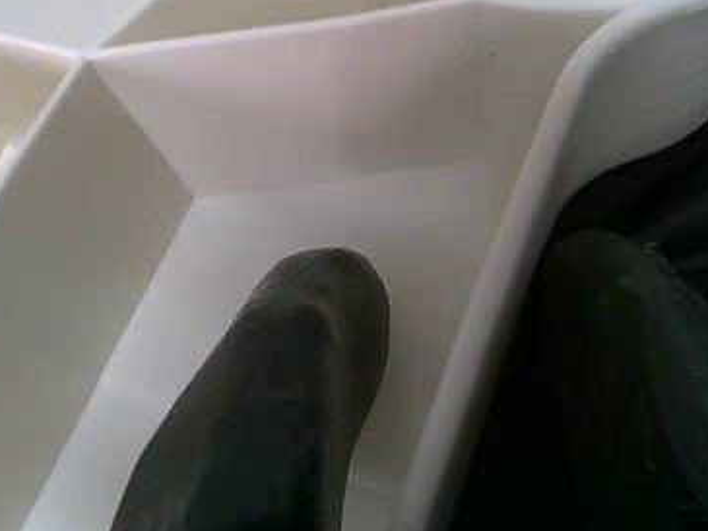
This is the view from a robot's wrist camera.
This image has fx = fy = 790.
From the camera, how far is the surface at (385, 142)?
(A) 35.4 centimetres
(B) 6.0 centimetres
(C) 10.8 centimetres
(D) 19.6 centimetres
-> C
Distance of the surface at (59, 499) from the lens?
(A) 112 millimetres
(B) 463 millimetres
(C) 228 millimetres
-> A
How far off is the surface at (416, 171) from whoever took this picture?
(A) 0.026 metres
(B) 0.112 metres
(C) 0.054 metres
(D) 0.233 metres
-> B
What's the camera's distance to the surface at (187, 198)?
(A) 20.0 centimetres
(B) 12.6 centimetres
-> B
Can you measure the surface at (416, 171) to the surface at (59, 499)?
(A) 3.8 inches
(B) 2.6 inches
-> B
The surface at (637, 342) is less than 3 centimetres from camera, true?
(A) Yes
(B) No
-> B
